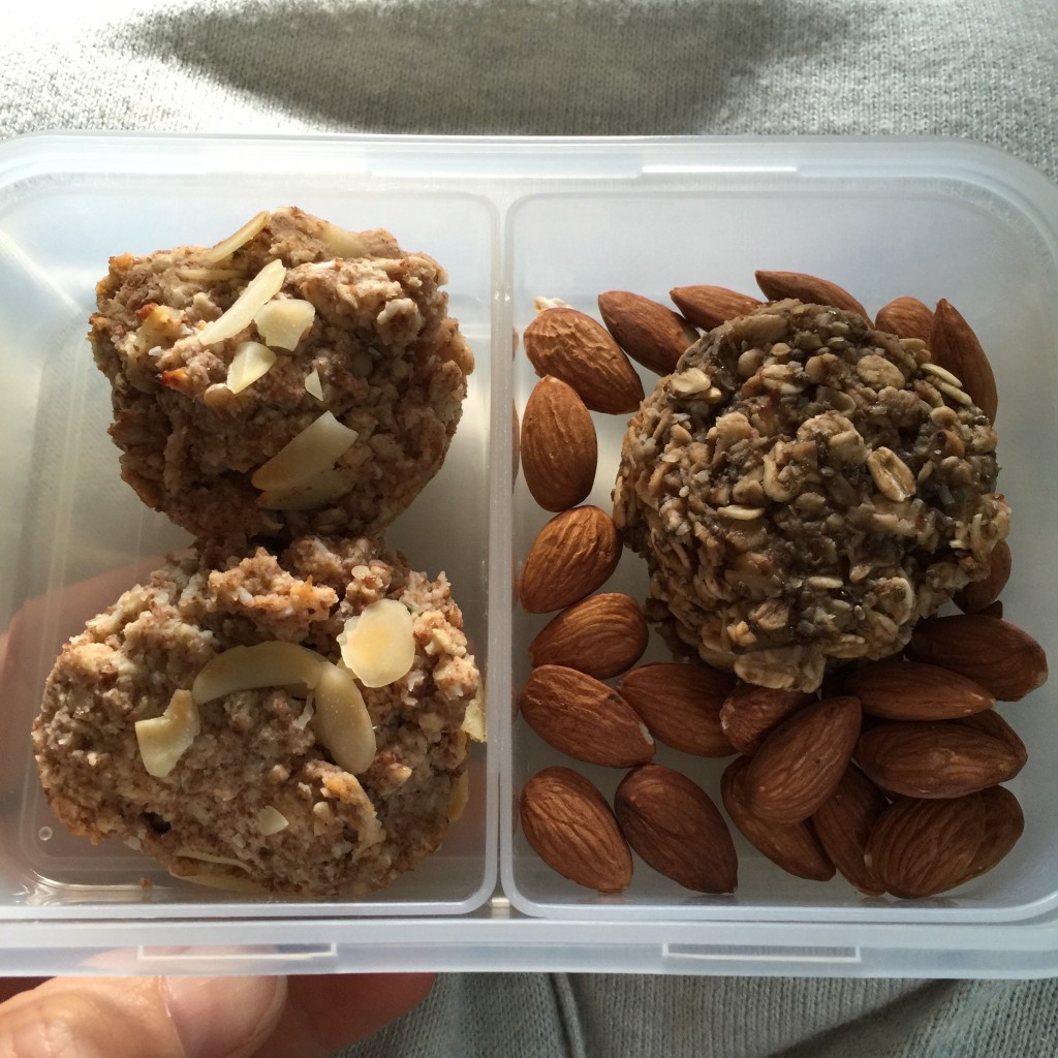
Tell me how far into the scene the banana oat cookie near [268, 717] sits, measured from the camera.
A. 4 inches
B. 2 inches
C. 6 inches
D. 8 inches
D.
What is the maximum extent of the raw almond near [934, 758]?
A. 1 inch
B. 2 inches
A.
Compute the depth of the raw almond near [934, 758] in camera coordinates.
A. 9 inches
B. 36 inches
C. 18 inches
A.
